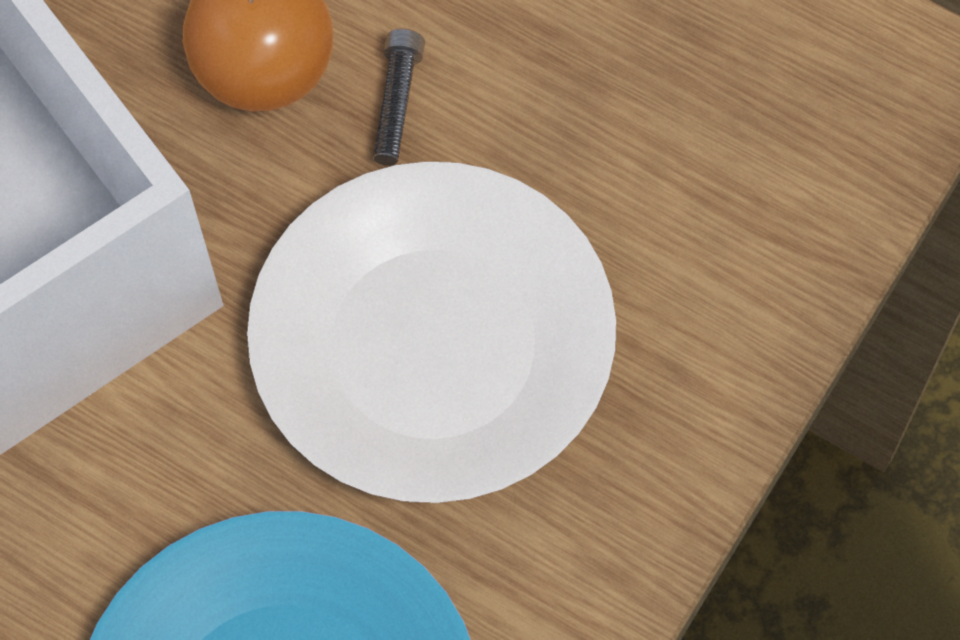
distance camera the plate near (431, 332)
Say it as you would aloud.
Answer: One hundred two centimetres.
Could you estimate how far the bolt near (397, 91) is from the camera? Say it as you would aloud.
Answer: One hundred six centimetres.
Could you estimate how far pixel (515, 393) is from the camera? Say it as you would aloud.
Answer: One hundred one centimetres.
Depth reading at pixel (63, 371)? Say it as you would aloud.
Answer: Ninety-eight centimetres.
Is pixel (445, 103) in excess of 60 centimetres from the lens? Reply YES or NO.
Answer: YES.
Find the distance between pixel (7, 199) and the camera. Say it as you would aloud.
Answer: One hundred five centimetres.
